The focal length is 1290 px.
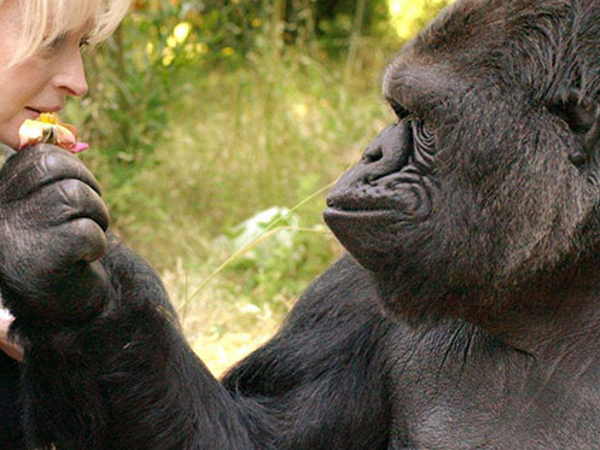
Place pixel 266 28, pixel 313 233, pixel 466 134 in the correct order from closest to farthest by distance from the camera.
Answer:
pixel 466 134 < pixel 313 233 < pixel 266 28

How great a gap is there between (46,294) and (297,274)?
297 centimetres

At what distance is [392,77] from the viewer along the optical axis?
220cm

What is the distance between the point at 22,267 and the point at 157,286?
13.2 inches

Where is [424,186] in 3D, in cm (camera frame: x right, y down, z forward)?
(21, -6, 213)

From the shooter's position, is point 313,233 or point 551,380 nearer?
point 551,380

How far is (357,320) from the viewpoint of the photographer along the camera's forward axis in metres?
2.48

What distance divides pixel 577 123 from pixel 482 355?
18.4 inches

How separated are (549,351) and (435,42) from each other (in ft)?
1.83

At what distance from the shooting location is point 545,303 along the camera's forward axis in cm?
216

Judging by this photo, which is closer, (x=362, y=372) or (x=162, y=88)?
(x=362, y=372)

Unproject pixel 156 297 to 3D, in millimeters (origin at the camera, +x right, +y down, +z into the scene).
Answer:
(-264, 133, 2364)

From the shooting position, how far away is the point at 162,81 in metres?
5.29

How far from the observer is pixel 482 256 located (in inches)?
83.1

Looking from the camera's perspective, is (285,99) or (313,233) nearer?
(313,233)

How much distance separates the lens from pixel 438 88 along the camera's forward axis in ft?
6.96

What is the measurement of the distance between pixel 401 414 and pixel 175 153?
4.34 metres

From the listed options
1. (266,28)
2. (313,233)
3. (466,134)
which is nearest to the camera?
(466,134)

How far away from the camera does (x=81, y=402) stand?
2282 mm

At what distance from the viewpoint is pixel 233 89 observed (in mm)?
6864

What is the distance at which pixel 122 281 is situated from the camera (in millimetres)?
2300

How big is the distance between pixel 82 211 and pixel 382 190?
492mm

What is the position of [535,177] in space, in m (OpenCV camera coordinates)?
(0.38, -0.08, 2.07)
